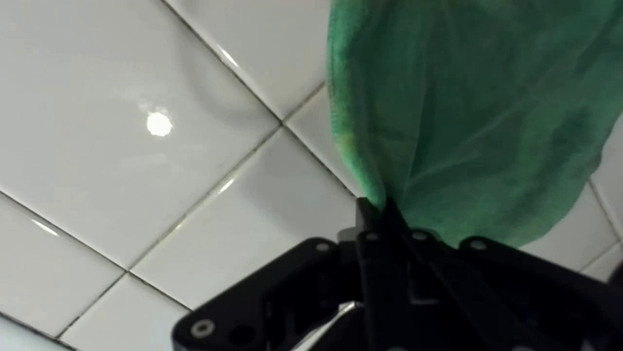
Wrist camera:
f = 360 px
the surface at (222, 84) depth estimate:
159 mm
depth reading for the surface at (251, 244):
192 mm
the surface at (65, 303) depth (from camera):
186 mm
closest to lens, the surface at (606, 156) or the surface at (22, 249):
the surface at (22, 249)
